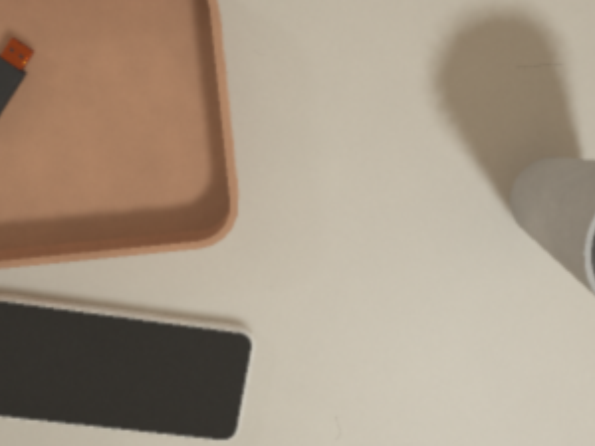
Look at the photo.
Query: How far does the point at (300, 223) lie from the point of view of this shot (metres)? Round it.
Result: 0.37 metres
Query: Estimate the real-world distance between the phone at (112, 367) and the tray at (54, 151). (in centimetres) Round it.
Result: 13 centimetres
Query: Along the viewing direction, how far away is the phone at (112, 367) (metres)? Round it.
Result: 0.37 metres
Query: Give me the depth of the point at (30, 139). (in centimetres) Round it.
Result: 34 centimetres
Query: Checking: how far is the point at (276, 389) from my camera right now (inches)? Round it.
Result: 15 inches
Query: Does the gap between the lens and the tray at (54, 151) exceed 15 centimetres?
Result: Yes
